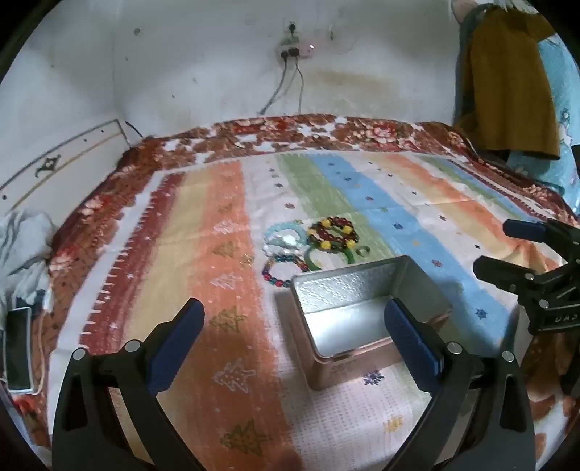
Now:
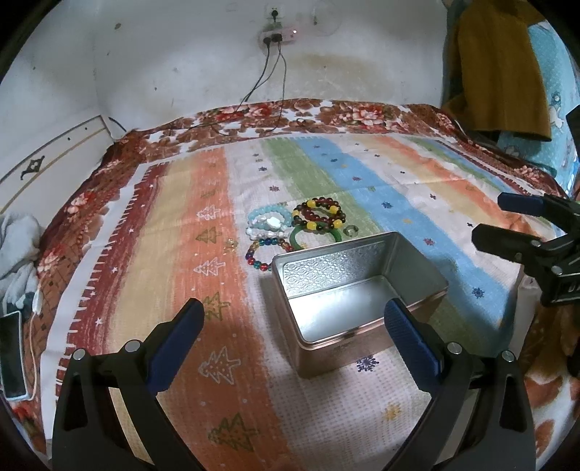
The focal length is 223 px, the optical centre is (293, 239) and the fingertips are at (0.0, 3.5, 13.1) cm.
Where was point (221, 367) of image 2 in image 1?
[236, 377]
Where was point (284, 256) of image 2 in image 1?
[301, 276]
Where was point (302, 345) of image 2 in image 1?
[317, 358]
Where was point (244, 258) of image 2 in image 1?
[260, 274]
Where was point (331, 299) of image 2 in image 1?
[343, 316]
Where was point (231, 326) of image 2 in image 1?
[247, 339]
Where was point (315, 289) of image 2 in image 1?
[328, 307]
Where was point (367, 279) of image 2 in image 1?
[377, 299]
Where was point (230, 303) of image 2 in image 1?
[247, 316]
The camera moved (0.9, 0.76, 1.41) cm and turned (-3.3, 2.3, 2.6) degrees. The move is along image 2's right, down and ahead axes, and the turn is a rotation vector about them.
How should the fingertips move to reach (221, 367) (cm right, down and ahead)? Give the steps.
In image 1: (236, 377)
Lens distortion: too large to triangulate
Depth by eye: about 17.2 cm
Right of the camera: about -6.6 cm
Down from the camera: about 11.8 cm
From the fingertips = (right, down, depth) - fingertips = (-6.6, 11.8, 17.2) - (0.0, 3.5, 13.1) = (-6.6, 8.3, 4.1) cm
Between the fingers? no
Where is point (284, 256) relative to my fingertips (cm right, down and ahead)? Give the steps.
In image 1: (301, 276)
Lens distortion: small
Corrected for the turn = (301, 276) rotated by (3.3, -2.3, -2.6) degrees = (293, 263)
Shift in x = 293 - 284 = 9 px, too small to triangulate
Depth by eye: about 19.7 cm
Right of the camera = (x - centre x) * depth / focal length = (284 - 293) * 19.7 / 223 = -0.8 cm
Down from the camera = (y - centre y) * depth / focal length = (256 - 239) * 19.7 / 223 = 1.5 cm
From the fingertips = (right, down, depth) - fingertips = (-0.8, 1.5, 19.7) - (0.0, 3.5, 13.1) = (-0.8, -2.0, 6.6) cm
Between the fingers? no
